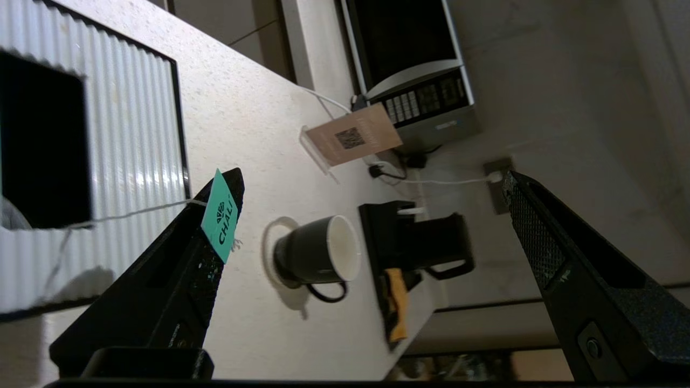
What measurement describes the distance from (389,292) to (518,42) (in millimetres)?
891

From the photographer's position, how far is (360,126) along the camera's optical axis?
61.7 centimetres

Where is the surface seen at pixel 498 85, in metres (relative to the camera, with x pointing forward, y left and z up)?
(1.121, -0.487, 0.369)

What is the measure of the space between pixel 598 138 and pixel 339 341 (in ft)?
3.10

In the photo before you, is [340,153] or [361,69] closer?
[340,153]

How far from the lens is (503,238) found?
1115 mm

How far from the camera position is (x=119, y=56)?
17.4 centimetres

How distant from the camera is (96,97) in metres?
0.16

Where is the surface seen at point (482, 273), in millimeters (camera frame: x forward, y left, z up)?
(1143, -442, -237)

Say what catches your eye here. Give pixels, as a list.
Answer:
- teal tea-bag tag (219, 216)

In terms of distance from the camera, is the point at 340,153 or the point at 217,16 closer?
the point at 340,153

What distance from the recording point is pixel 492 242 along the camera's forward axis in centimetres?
112.7

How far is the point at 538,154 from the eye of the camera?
107.1 centimetres

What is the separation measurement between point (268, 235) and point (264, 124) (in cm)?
17.7

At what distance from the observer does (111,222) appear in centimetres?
15.1

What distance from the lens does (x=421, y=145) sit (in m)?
1.12

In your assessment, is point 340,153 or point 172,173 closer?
point 172,173

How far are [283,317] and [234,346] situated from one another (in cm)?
9.8
